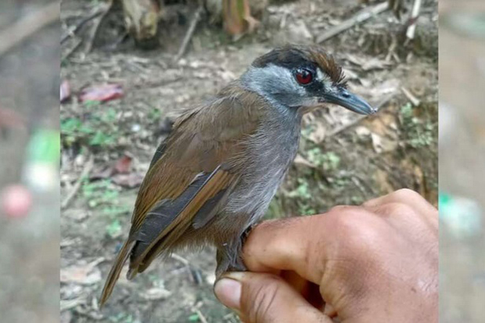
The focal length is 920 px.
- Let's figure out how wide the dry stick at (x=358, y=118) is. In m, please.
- 0.007 m.
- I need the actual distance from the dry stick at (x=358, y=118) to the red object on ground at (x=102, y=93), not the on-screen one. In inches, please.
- 12.4 in.
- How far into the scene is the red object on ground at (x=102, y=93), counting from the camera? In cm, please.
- 111.9 cm.
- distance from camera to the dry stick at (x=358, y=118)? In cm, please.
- 114.3 cm.
